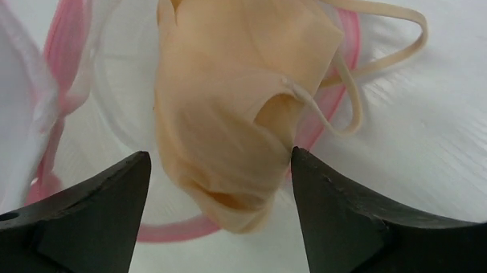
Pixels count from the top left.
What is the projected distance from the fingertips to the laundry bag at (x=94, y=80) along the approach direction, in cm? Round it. Around 14 cm
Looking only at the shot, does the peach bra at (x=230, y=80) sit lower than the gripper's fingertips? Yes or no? No
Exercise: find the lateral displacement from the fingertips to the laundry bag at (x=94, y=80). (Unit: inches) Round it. Left: 5 in
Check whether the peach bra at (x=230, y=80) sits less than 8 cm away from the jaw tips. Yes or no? Yes
